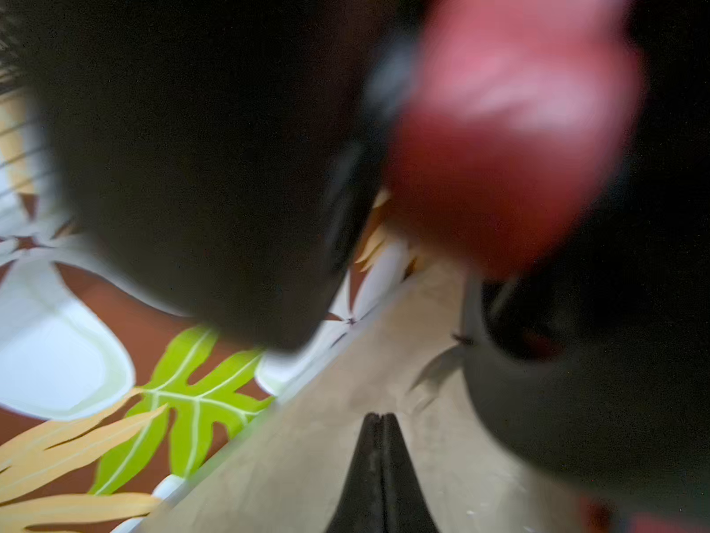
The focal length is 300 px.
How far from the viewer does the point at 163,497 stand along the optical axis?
12.58 inches

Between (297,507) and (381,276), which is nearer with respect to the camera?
(297,507)

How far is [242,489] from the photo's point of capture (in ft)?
0.844

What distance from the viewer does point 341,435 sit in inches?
9.75

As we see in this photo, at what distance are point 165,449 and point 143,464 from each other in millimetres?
20

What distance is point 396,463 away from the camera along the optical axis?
7.2 centimetres

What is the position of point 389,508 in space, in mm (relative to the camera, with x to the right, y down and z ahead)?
(7, 47, 61)

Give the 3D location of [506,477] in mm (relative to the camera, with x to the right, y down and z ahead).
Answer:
(91, 118, 172)

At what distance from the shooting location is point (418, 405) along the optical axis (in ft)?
0.763

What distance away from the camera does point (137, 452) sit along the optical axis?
0.297m

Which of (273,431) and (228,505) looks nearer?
(228,505)

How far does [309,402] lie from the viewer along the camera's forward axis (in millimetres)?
290

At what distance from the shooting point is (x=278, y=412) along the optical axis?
0.304 m

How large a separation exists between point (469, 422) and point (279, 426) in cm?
17.6

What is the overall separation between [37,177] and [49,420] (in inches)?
7.03

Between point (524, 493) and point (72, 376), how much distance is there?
1.105ft

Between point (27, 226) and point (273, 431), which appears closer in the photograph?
point (27, 226)

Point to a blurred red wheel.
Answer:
[509, 138]
